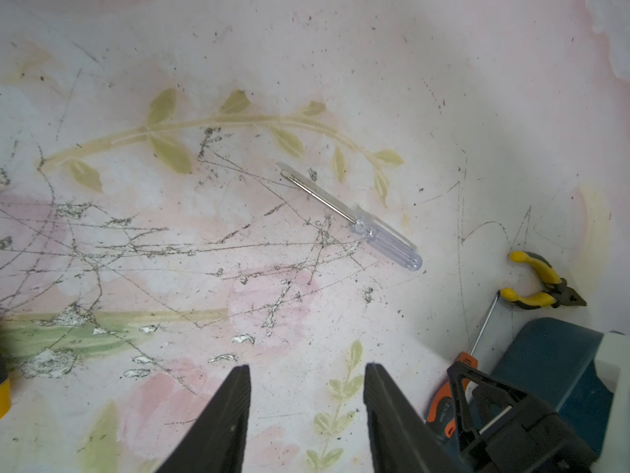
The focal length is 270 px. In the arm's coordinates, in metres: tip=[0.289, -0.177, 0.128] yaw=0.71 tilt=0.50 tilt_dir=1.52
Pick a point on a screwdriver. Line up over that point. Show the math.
Screwdriver: pixel (442, 422)
Spot straight below the gripper: (255, 285)
Offset right in the picture ≈ 0.172 m
Offset up in the picture ≈ -0.142 m
Picture right, in the arm's axes = (cos(yaw), sin(yaw)) = (cos(0.71), sin(0.71)) = (0.758, 0.652)
Picture up, in the arm's axes = (-sin(yaw), cos(yaw)) = (-0.652, 0.758)
Move = offset right * picture right + offset up * picture up = 0.172 * (0.758, 0.652) + (-0.142) * (-0.652, 0.758) = (0.223, 0.005) m
New position = tip + move = (0.289, -0.177) + (0.223, 0.005) = (0.512, -0.172) m
Length of the move = sqrt(0.223^2 + 0.005^2) = 0.223 m
Lined up before moving (within 0.02 m)? 0.223 >= 0.02, so no
